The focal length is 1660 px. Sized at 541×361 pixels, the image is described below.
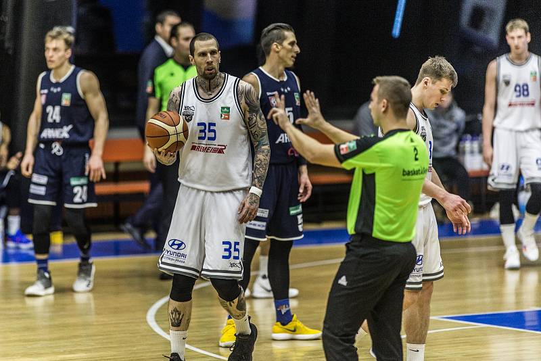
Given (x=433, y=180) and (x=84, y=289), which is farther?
(x=84, y=289)

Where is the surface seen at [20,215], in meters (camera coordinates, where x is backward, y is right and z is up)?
(-20.24, -3.05, -0.43)

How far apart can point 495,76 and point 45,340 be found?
266 inches

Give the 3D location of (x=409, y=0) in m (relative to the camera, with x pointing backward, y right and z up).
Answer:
(-14.58, 1.22, 1.59)

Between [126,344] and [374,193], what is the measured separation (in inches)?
162

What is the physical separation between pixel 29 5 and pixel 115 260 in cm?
400

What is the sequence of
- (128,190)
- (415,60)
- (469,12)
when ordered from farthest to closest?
1. (128,190)
2. (469,12)
3. (415,60)

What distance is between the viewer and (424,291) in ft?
32.4

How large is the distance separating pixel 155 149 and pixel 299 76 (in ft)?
54.7

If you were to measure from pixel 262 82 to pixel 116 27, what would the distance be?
519 inches

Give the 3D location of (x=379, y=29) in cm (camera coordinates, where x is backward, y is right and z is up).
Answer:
(-1814, 120, 165)

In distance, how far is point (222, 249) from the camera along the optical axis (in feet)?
32.7

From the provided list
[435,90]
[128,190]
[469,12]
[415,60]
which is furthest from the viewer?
[128,190]

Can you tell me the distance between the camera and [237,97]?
10.3 metres

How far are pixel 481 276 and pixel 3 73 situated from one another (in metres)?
7.80

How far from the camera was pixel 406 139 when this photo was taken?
26.5ft

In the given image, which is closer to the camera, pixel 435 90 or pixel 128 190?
pixel 435 90

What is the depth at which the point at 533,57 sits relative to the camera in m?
16.9

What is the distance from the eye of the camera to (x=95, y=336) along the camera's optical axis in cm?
1225

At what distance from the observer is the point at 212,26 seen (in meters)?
26.2

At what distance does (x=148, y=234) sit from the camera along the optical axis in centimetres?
2303

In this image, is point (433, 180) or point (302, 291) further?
point (302, 291)

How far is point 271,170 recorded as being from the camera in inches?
488
